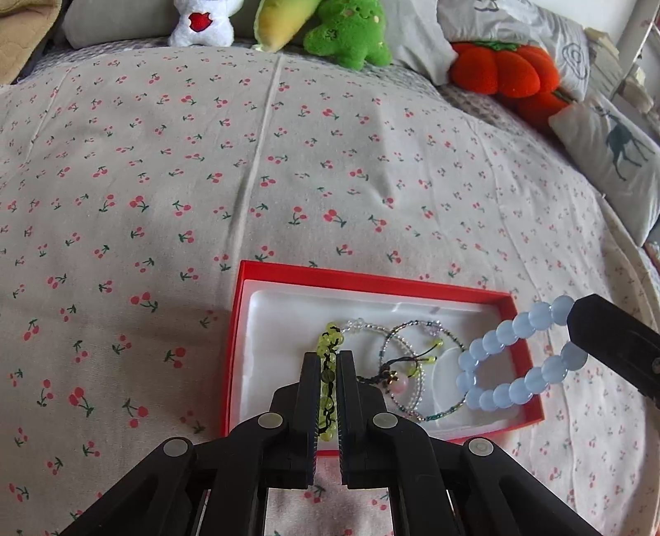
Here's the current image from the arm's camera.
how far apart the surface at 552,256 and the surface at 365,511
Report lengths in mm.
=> 371 mm.
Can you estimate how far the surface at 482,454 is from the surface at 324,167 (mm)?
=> 271 mm.
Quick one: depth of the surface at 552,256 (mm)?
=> 327 mm.
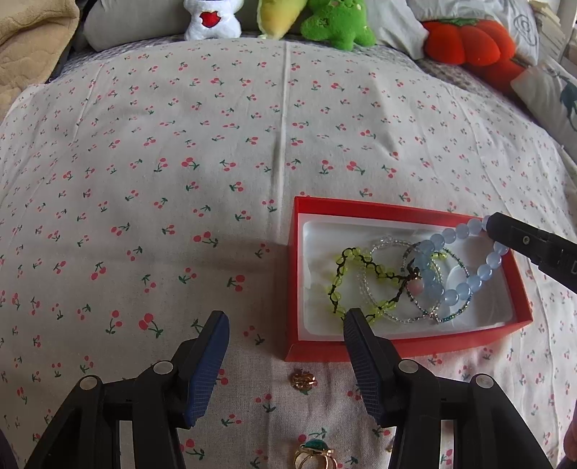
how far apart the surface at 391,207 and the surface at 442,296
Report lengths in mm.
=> 71 mm.
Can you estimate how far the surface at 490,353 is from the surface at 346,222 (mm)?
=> 176 mm.
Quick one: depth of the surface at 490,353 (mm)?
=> 168 mm.
